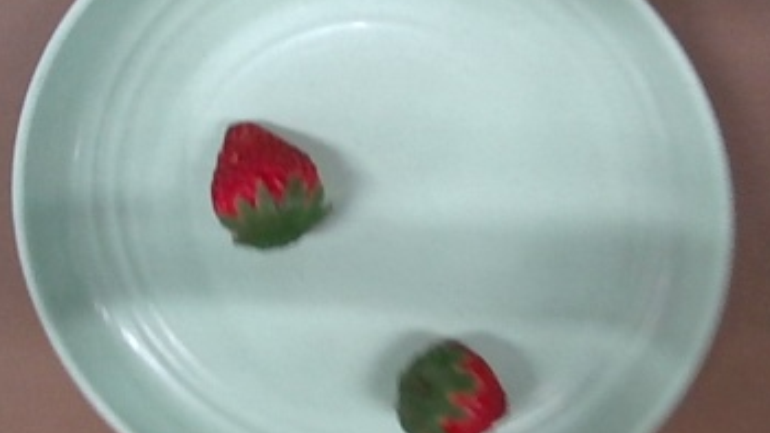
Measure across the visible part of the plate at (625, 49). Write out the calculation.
Real span: about 19.7 cm
Edge pixels: (14, 207), (731, 207)
Span in the image = 731 - 14 = 717 px
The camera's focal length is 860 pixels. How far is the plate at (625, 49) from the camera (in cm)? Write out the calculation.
Distance from the camera = focal length * real span / span in the image = 860 * 19.7 / 717 = 23.6 cm
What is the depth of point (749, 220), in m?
0.256
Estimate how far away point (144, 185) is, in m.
0.254
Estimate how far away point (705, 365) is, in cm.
27.2
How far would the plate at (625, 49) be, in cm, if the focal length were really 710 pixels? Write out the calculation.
Distance from the camera = focal length * real span / span in the image = 710 * 19.7 / 717 = 19.5 cm
